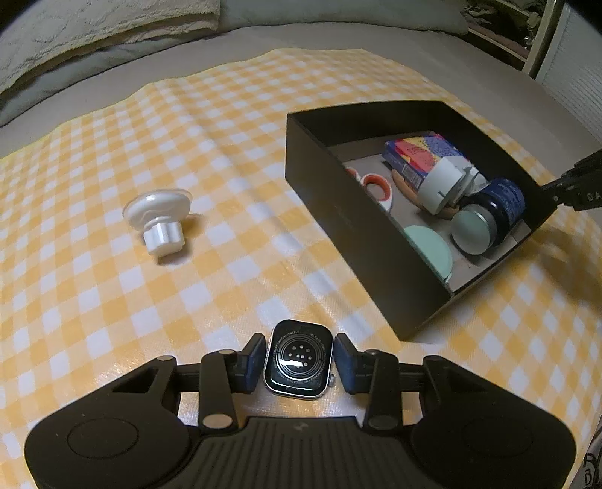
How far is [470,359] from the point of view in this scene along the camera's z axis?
0.171 metres

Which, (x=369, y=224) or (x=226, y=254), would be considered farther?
(x=226, y=254)

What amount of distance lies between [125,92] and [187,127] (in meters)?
0.254

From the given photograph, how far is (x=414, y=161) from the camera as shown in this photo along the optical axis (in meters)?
0.235

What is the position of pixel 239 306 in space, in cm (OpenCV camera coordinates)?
(-4.0, 2.1, 18.3)

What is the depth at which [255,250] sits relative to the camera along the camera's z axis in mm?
206

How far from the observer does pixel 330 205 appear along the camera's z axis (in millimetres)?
191

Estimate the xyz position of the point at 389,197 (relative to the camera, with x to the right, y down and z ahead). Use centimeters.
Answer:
(7.9, -6.9, 23.4)

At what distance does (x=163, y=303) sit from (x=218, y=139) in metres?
0.199

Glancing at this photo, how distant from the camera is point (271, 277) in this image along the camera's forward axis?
0.642 feet

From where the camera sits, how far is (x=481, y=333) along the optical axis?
0.181m

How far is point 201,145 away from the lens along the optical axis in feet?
0.887

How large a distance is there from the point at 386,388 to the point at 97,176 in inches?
13.22

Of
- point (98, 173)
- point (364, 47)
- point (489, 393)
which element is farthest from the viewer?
point (364, 47)

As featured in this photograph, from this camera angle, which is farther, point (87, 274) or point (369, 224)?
point (87, 274)

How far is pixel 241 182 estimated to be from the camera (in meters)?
0.243

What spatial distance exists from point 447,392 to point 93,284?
0.759 ft

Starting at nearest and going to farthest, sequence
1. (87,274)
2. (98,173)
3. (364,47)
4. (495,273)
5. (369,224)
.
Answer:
(369,224) → (87,274) → (495,273) → (98,173) → (364,47)

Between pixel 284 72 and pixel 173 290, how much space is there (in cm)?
40.6

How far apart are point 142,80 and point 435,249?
58.3 centimetres

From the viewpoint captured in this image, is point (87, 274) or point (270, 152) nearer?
point (87, 274)

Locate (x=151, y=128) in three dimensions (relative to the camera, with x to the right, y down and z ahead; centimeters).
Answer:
(-19.2, -19.0, 29.2)

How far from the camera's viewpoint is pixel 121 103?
1.087ft
